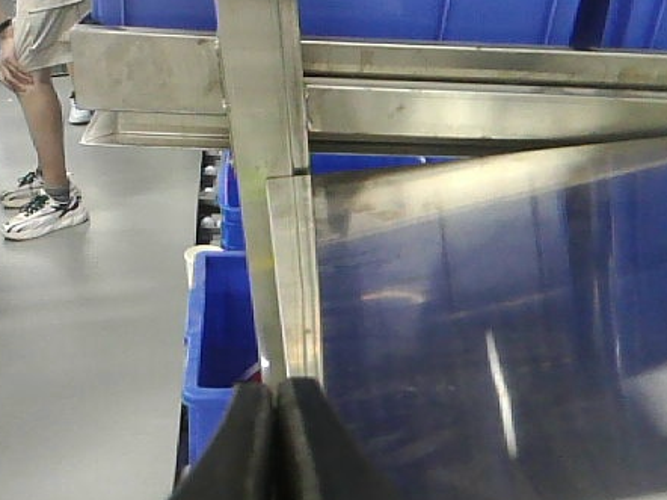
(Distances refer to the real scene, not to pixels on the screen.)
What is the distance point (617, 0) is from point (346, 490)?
2.461 ft

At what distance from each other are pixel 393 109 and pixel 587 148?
167 millimetres

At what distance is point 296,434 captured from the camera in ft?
0.33

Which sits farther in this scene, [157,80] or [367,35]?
[367,35]

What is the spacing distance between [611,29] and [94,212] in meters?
2.05

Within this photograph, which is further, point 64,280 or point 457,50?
point 64,280

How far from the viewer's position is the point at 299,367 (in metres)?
0.40

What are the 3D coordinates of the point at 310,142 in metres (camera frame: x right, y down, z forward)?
(-0.021, -0.093, 0.647)

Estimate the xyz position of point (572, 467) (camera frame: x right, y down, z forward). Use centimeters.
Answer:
(10.0, 9.1, 32.4)

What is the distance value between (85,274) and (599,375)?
6.309 ft

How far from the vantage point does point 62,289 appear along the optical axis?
2029mm

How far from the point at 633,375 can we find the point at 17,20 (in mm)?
2089

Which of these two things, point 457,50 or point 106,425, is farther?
point 106,425

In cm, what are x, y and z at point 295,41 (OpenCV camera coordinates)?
(-3.1, -16.6, 59.4)

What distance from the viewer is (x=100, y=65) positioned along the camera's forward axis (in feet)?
2.04

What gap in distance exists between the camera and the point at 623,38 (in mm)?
735

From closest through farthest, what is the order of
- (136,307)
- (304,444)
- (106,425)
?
(304,444) < (106,425) < (136,307)

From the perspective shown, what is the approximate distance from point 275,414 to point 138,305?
191.4 cm

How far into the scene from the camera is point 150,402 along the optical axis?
5.249ft

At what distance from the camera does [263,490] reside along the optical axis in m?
0.09

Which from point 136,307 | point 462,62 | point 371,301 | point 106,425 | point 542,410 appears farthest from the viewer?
point 136,307

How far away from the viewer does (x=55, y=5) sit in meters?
2.04

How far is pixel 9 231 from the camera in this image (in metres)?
2.32
